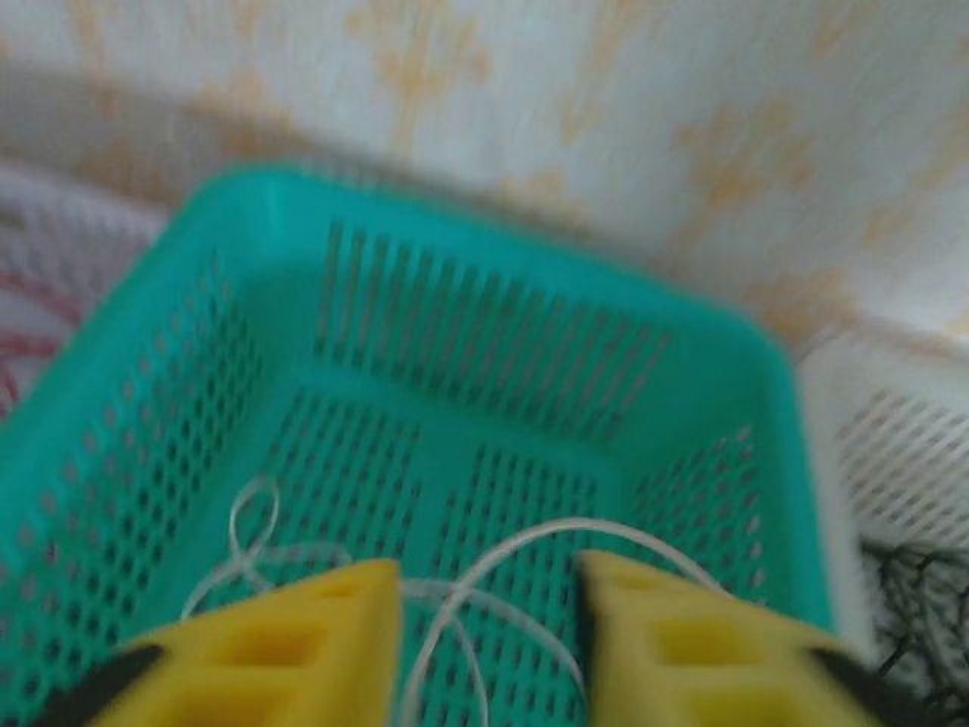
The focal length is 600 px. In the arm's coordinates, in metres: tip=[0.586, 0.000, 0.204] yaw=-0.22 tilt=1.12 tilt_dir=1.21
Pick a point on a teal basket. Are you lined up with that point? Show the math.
Teal basket: at (445, 382)
Where the gripper would land, going straight down: (362, 720)
Offset right in the picture ≈ 0.023 m
Offset up in the picture ≈ 0.153 m
Picture right, in the arm's axes = (cos(yaw), sin(yaw)) = (cos(-0.22), sin(-0.22)) = (0.976, -0.218)
Picture up, in the arm's axes = (-sin(yaw), cos(yaw)) = (0.218, 0.976)
Move = offset right * picture right + offset up * picture up = 0.023 * (0.976, -0.218) + 0.153 * (0.218, 0.976) = (0.056, 0.144) m
Target = tip + move = (0.586, 0.000) + (0.056, 0.144) = (0.642, 0.144) m
Distance to move = sqrt(0.056^2 + 0.144^2) = 0.155 m
Lined up (within 0.02 m)? 0.155 >= 0.02, so no
